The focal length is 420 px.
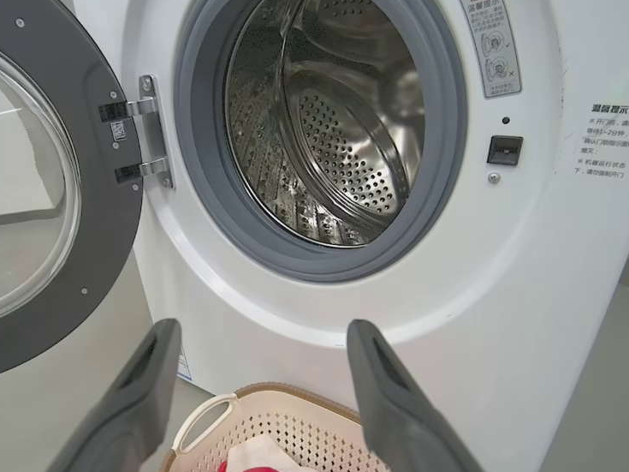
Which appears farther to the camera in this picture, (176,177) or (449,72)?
(176,177)

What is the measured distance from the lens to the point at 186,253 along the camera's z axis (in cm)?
57.8

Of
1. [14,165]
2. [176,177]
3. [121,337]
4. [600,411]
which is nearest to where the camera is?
[14,165]

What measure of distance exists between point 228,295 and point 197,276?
2.15 inches

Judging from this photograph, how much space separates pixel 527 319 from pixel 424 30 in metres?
0.246

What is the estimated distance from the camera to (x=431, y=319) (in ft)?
1.408

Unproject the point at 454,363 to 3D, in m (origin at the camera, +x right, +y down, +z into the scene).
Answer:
(0.136, 0.126, 0.421)

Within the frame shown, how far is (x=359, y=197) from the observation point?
0.799 meters

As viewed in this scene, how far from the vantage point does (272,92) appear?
81.3 cm

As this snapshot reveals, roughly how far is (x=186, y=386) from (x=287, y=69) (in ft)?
1.986

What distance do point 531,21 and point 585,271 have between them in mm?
180

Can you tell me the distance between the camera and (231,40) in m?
0.499

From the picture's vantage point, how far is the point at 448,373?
428 millimetres

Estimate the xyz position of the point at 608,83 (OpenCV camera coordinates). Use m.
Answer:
(0.182, -0.093, 0.300)

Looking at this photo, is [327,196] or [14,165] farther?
[327,196]

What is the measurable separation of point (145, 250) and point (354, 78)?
44.3 cm

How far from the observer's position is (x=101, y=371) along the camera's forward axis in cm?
77.4

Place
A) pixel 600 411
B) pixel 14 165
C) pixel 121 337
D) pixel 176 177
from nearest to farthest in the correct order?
pixel 14 165 < pixel 176 177 < pixel 600 411 < pixel 121 337

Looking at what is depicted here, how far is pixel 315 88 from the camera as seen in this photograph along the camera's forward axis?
79.0 cm

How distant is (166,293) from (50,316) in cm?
19.1

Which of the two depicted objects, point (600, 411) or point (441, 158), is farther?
point (600, 411)

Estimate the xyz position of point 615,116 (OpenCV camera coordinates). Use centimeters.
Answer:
(18.9, -7.4, 30.3)

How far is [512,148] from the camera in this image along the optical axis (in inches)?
13.95
